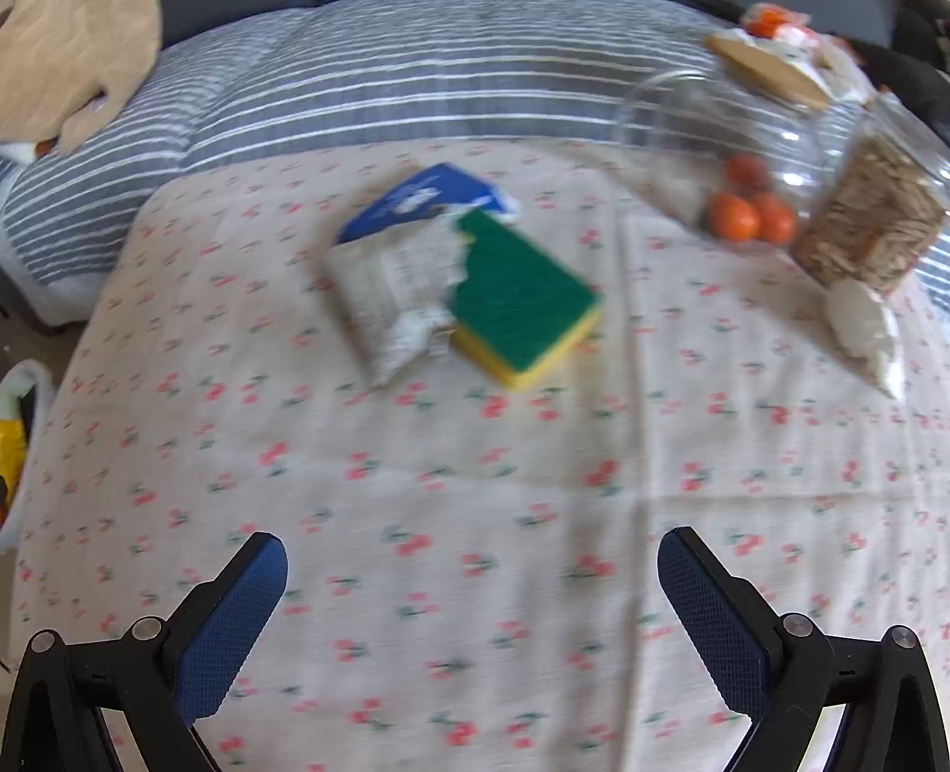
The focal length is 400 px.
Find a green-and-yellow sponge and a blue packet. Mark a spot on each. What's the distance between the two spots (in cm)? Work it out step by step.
Green-and-yellow sponge: pixel (522, 312), depth ≈ 18.9 cm
Blue packet: pixel (440, 186), depth ≈ 24.2 cm
Gap across the image ≈ 11.0 cm
Depth gap = 24.2 - 18.9 = 5.3 cm
Distance = √(gap across the image² + depth gap²) = √(11.0² + 5.3²) = 12.2 cm
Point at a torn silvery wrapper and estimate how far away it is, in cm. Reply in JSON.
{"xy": [393, 277], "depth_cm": 18.5}
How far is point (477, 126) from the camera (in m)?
0.301
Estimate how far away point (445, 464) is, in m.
0.191
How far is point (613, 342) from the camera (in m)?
0.218
